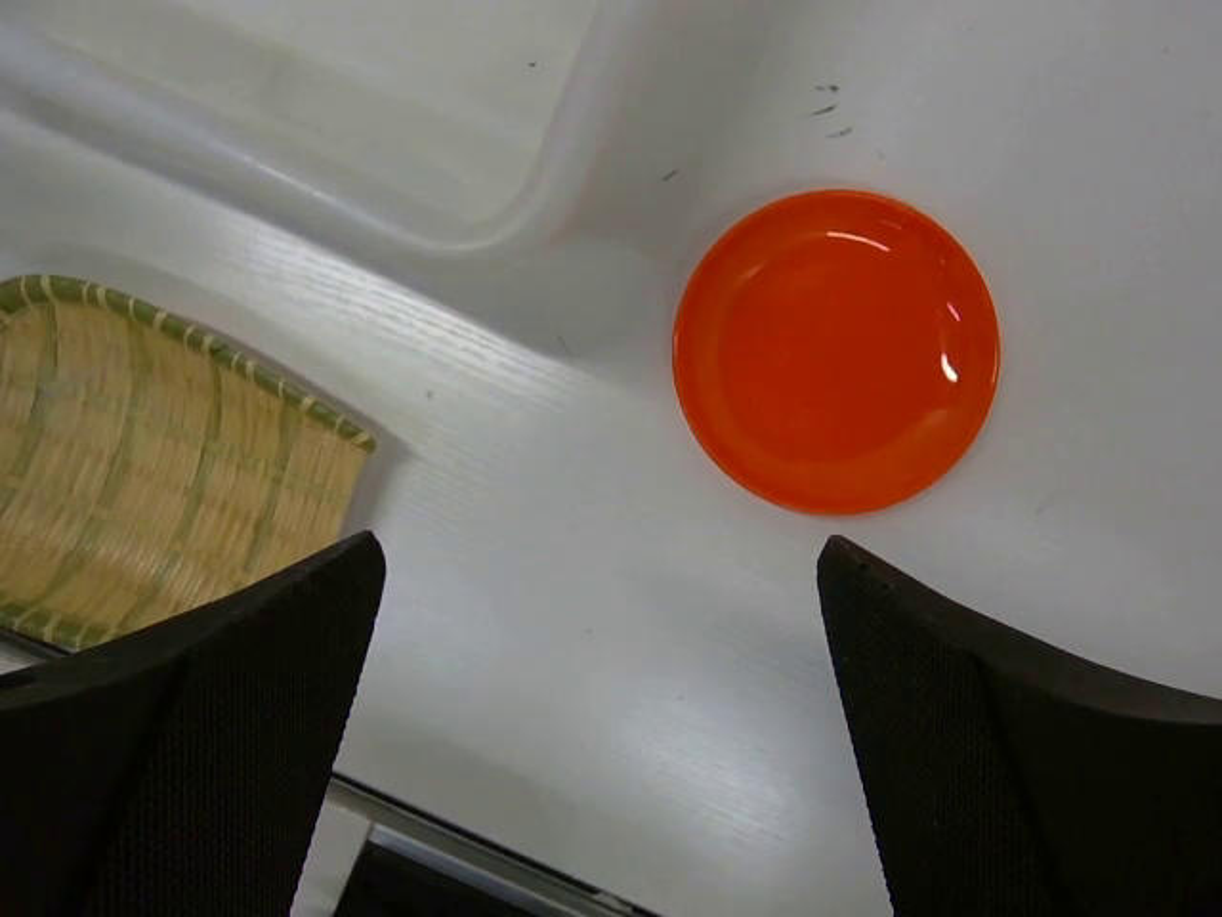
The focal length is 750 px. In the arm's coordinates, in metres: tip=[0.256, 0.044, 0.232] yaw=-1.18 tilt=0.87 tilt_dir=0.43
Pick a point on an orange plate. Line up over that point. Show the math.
Orange plate: at (837, 342)
Spot straight below the gripper: (639, 492)
Gap right in the image ≈ 0.095 m
Gap up in the image ≈ 0.072 m
Image right, in the arm's axes = (cos(yaw), sin(yaw)) = (cos(-1.18), sin(-1.18)) = (0.381, -0.925)
Image up, in the arm's axes = (-sin(yaw), cos(yaw)) = (0.925, 0.381)
Move = gap right × image right + gap up × image up = 0.095 × (0.381, -0.925) + 0.072 × (0.925, 0.381) = (0.103, -0.060) m
Target = tip + move = (0.256, 0.044) + (0.103, -0.060) = (0.359, -0.016) m
Distance to move = √(0.103² + (-0.060)²) = 0.119 m
Lined up to begin with (within 0.02 m)? 0.119 ≥ 0.02, so no
